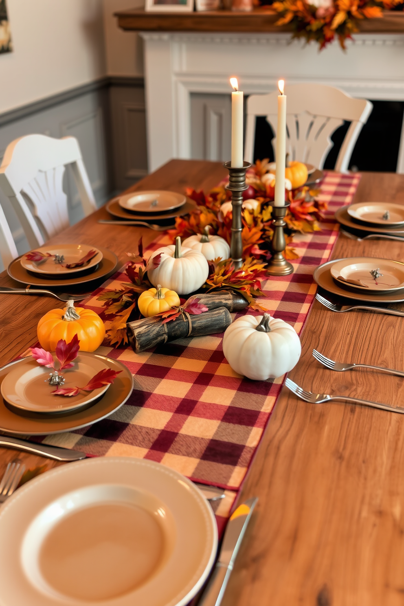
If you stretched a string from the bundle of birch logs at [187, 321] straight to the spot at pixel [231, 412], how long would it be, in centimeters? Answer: 24.5 cm
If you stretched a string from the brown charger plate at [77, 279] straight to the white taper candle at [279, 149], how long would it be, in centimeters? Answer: 54.2 cm
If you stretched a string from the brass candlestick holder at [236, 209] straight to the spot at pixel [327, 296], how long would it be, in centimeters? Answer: 27.8 cm
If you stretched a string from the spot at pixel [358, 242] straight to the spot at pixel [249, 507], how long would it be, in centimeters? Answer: 104.0 cm
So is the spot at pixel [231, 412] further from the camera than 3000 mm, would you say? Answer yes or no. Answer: No
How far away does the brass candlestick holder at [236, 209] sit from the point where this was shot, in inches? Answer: 75.1 in.
